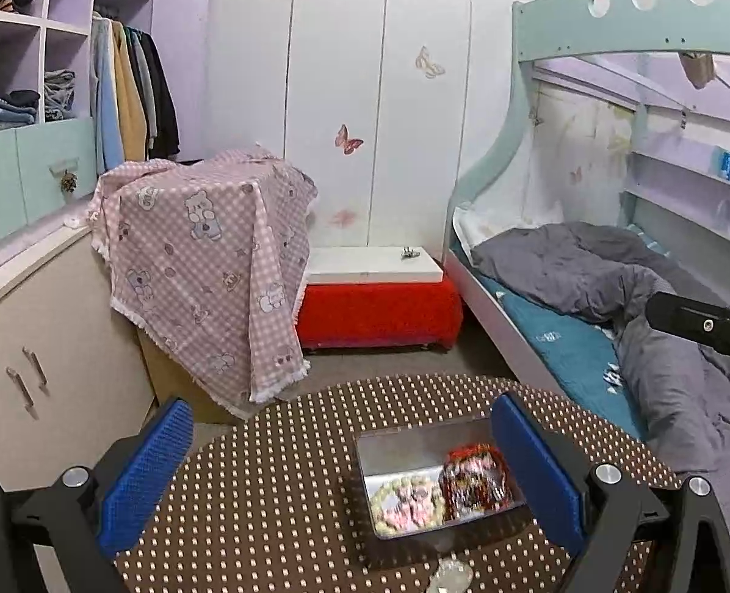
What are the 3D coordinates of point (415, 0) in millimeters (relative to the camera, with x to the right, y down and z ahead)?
(245, -1274, 1254)

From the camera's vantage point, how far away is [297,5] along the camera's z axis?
1.209 metres

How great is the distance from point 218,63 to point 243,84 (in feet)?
0.497

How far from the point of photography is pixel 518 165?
165.1 centimetres

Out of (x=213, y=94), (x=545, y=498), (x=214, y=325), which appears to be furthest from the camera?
(x=213, y=94)

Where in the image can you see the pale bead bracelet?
(410, 504)

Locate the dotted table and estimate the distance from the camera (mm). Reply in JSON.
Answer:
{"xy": [267, 574], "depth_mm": 219}

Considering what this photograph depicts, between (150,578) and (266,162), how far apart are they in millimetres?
1230

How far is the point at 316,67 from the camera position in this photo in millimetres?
1355

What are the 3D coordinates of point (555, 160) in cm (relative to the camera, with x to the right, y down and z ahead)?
(97.5, -68.0, 165.6)

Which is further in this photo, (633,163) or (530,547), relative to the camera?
(633,163)

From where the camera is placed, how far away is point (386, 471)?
0.304 meters

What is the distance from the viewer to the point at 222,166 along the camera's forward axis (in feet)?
3.638

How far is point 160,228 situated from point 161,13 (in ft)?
3.359

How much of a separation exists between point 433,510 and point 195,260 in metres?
0.859

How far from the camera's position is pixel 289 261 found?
4.190 feet

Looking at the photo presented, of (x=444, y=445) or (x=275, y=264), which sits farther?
(x=275, y=264)

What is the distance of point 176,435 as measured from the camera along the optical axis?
94mm

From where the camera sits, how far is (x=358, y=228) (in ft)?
5.610
